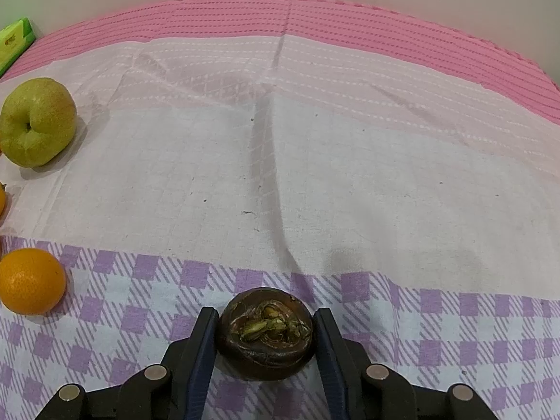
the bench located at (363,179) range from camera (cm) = 16.0
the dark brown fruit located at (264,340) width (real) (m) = 0.035
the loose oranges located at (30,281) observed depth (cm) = 10.4
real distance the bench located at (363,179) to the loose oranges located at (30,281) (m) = 0.182
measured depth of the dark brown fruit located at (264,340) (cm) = 10.3
